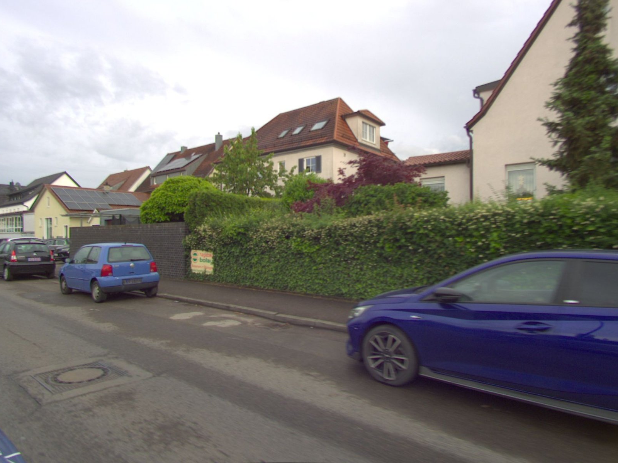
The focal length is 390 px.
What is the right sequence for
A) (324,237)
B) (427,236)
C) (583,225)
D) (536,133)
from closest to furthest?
(583,225)
(427,236)
(324,237)
(536,133)

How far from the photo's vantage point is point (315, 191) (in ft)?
41.2

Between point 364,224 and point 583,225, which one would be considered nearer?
point 583,225

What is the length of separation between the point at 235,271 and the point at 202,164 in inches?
1327

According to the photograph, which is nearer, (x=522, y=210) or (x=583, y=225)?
(x=583, y=225)

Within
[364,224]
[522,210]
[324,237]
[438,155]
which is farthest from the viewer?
[438,155]

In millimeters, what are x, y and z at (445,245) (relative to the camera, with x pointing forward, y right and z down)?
(7360, 2532, 257)

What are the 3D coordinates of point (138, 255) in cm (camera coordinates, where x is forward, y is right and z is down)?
(996, -451, 62)

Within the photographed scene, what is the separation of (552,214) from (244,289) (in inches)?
292

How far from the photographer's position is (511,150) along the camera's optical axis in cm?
1425

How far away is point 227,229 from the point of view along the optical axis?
10.9m

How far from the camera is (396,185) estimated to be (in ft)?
32.7

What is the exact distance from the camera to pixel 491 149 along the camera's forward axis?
14.6 meters

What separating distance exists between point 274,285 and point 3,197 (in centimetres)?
8577

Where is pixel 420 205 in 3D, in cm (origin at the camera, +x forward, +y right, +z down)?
(922, 260, -59)

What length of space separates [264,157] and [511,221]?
2364 cm

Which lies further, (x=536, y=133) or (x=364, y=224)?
(x=536, y=133)

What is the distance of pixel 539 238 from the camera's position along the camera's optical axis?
651 cm

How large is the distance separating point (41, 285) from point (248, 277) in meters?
8.11

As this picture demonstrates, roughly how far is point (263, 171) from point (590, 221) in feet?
63.8

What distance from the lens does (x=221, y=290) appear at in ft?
35.8

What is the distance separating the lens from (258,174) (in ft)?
77.7

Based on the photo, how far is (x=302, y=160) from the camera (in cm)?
2657
